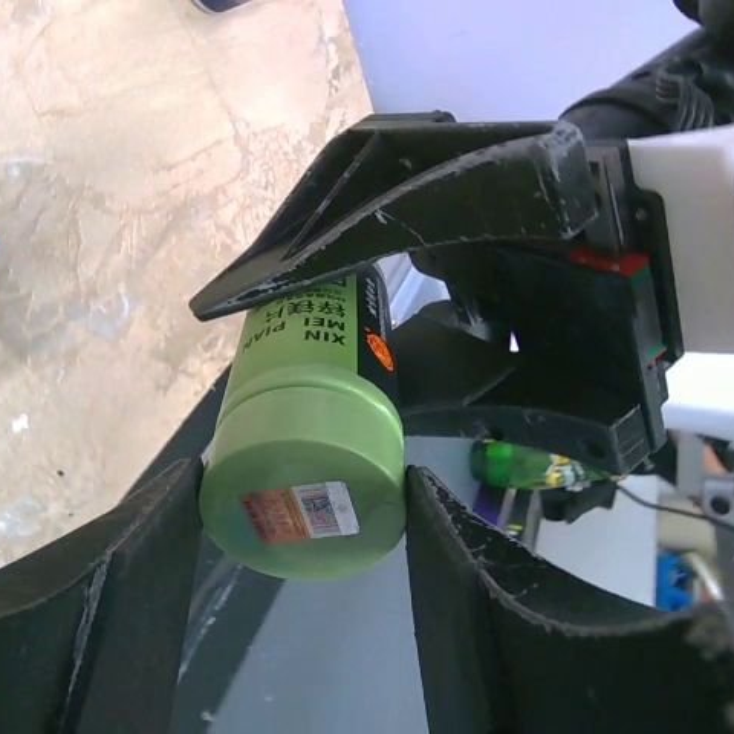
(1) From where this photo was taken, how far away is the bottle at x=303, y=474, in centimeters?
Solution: roughly 13.1 cm
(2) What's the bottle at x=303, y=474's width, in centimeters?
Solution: roughly 4.5 cm
